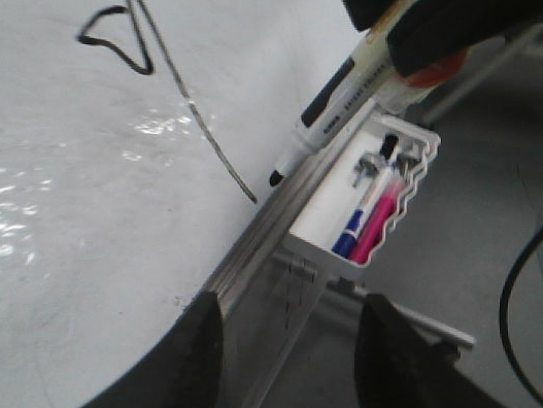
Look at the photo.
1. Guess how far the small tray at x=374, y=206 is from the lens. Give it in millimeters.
498 mm
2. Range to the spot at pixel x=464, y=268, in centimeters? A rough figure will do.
129 cm
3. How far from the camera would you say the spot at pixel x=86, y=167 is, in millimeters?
222 mm
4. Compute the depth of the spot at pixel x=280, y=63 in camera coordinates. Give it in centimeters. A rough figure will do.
32 cm
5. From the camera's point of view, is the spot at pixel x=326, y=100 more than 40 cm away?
No
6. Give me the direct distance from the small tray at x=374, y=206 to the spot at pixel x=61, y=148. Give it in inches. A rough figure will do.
13 in
